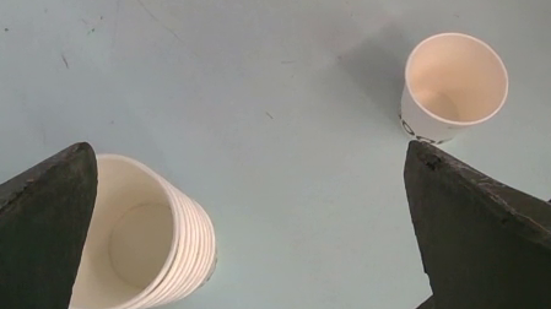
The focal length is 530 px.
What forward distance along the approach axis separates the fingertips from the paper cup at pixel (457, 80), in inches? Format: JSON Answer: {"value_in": 10.3}
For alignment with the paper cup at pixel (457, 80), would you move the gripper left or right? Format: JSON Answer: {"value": "right"}
